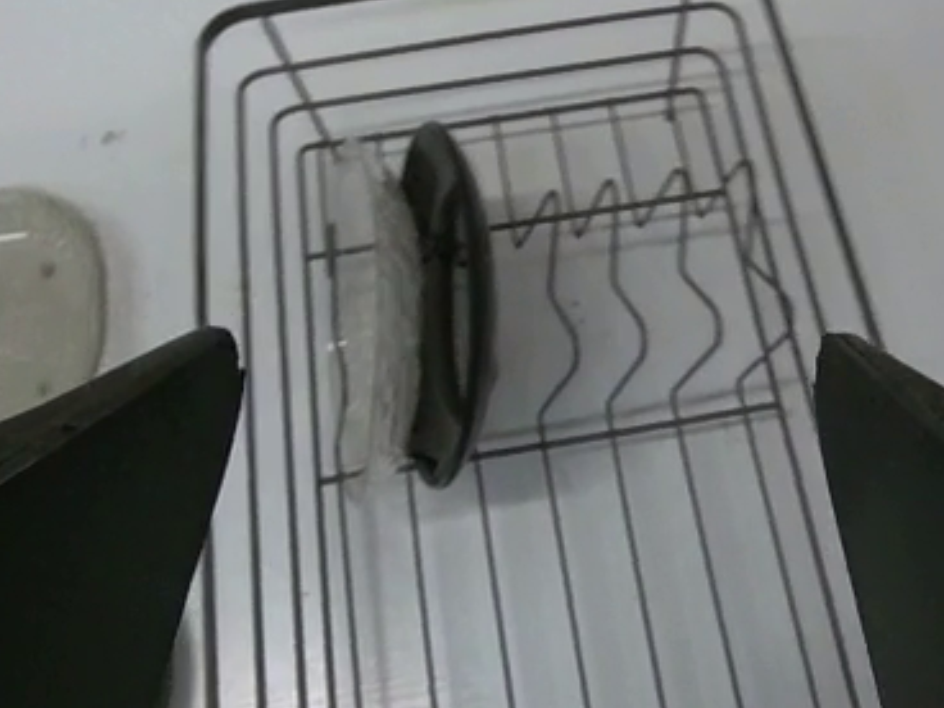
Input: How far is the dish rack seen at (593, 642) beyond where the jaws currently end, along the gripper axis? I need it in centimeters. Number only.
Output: 5.9
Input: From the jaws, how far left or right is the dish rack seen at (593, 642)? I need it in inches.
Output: 0.8 right
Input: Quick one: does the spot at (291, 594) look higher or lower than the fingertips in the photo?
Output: lower
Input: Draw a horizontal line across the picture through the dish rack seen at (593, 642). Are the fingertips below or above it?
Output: above
